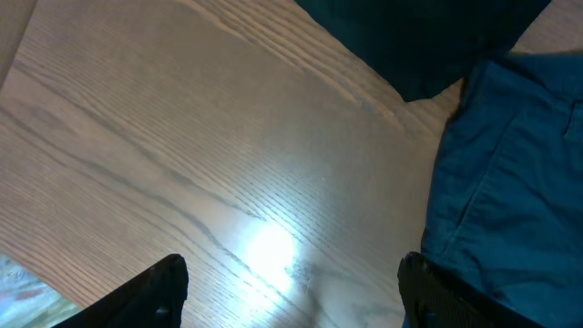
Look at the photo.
What lateral and vertical jog brings the TCP onto the line toward the dark garment seen at [422, 40], in mm? Number only. Positive means right and down.
Answer: (134, -53)
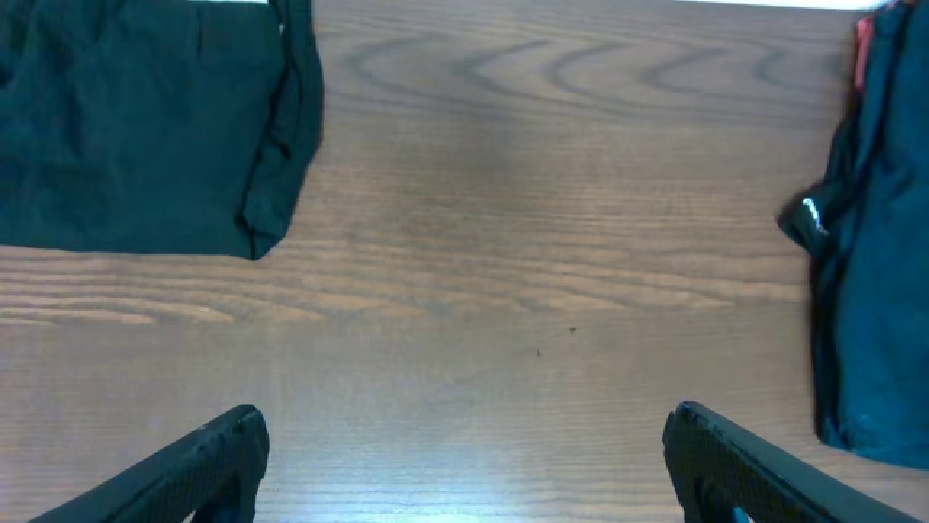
What lateral and vertical jog brings the TCP onto the line toward the dark garment seen at [163, 89], in mm? Number only. Use signs: + is right and down.
Answer: (-260, -29)
